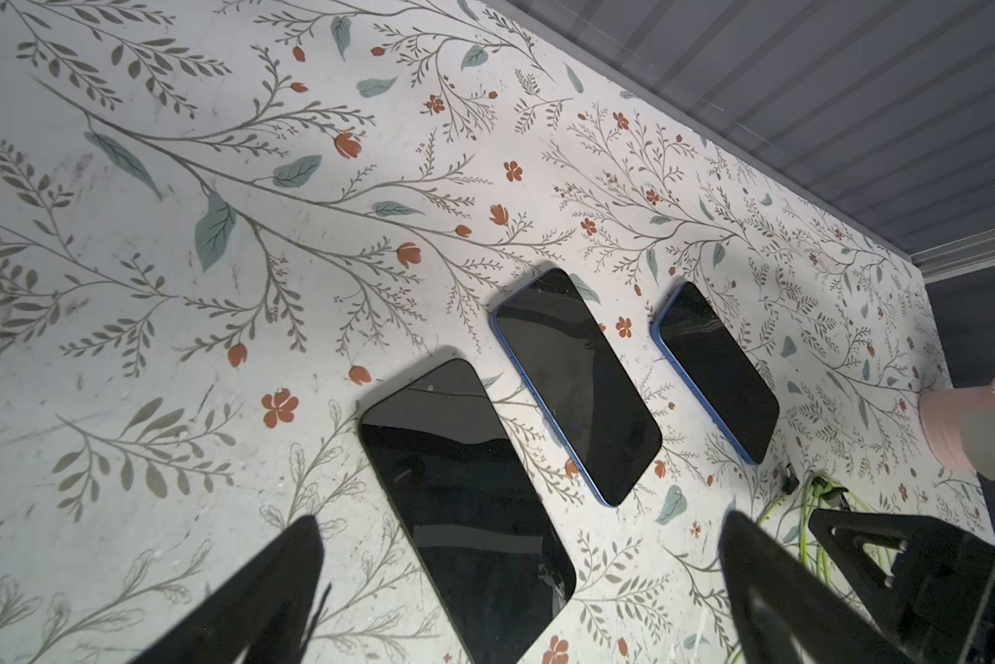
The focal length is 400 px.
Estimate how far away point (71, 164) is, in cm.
18.7
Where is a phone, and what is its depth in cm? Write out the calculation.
Position in the image: (547, 331)
Opposite edges: (522, 288), (638, 480)
Apparent span = √((638 - 522)² + (480 - 288)²) = 224 px
Real span ≈ 14.6 cm
Distance from the camera = focal length × real span / apparent span = 400 × 14.6 / 224 = 26.1 cm
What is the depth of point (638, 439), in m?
0.29
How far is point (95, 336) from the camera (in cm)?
17.5
